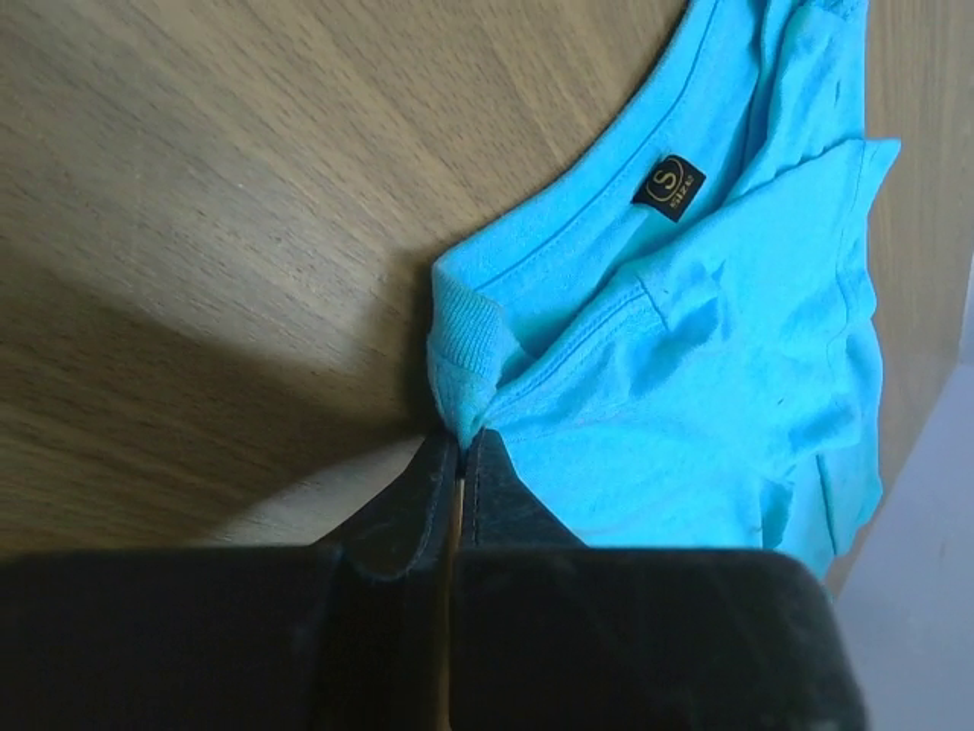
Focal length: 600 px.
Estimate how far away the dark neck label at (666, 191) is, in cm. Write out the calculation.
True size ≈ 1.8 cm
Opposite edges: (655, 209), (687, 161)
Size in the image = sqrt((687 - 655)^2 + (209 - 161)^2) = 58 px
Depth = focal length * true size / size in the image = 600 * 1.8 / 58 = 18.6 cm
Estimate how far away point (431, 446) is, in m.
0.13
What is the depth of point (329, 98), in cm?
10.9
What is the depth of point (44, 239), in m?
0.09
